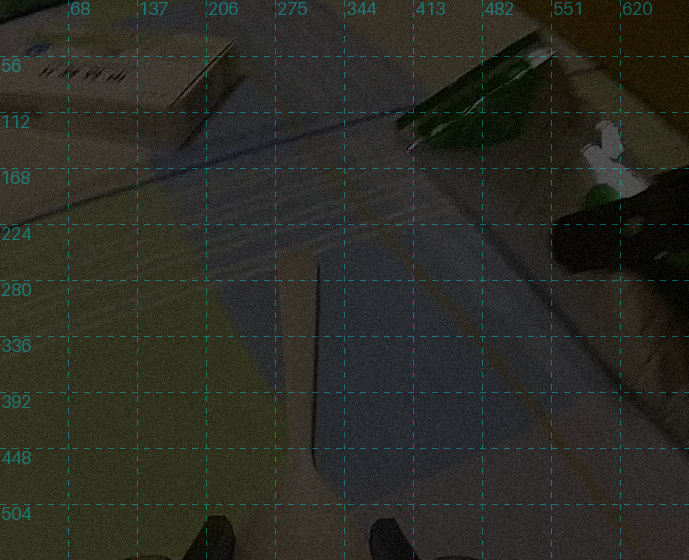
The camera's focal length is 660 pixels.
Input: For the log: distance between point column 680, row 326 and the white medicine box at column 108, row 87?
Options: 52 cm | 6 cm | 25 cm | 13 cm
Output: 25 cm
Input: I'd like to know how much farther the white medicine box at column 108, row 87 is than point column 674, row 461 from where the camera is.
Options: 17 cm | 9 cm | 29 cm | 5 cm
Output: 9 cm
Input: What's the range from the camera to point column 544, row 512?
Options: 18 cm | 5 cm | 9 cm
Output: 18 cm
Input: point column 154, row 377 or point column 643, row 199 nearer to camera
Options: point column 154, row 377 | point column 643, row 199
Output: point column 643, row 199
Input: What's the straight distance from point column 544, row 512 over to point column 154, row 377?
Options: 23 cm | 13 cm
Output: 13 cm
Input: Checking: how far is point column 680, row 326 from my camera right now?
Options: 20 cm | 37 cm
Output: 20 cm
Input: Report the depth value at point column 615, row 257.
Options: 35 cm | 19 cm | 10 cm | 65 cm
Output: 19 cm
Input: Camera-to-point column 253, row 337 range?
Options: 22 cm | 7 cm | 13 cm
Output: 22 cm
